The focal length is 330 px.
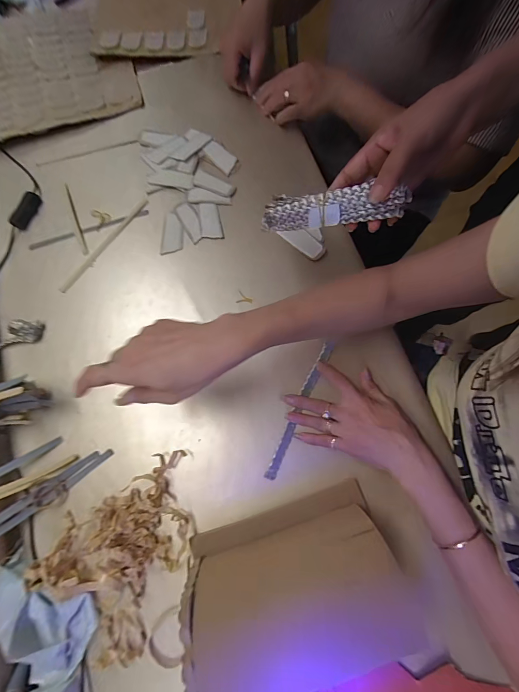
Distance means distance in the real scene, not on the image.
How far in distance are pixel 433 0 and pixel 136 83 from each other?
0.463 metres

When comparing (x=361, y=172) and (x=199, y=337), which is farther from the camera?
(x=361, y=172)

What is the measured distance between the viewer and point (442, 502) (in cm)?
34.2

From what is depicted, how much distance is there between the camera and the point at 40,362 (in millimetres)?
462

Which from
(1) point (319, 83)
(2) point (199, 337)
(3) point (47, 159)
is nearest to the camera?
(2) point (199, 337)

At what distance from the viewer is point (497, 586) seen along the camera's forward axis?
1.033ft

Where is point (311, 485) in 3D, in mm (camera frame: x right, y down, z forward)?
(62, 166, 398)

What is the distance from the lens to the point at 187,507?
0.405 meters

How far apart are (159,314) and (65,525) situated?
0.935 feet

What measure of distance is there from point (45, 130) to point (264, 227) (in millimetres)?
450

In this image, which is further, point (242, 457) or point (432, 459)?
point (242, 457)

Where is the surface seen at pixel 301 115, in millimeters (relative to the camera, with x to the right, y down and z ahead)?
(66, -366, 518)

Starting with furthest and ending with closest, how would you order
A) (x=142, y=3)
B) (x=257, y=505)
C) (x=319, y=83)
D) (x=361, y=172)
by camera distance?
(x=142, y=3) > (x=319, y=83) > (x=257, y=505) > (x=361, y=172)

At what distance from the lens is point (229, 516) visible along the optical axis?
39.4cm

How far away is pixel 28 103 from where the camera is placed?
555 mm

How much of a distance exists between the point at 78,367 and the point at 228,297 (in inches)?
9.01

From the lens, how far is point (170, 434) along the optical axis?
429 millimetres

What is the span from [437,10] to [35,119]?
614 millimetres

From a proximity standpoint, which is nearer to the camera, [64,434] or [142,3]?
[64,434]

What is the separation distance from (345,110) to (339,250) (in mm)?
231

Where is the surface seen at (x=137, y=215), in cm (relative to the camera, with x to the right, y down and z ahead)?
(-18.9, -20.3, 50.9)

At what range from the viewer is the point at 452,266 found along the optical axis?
0.298m

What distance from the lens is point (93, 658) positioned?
1.208 ft
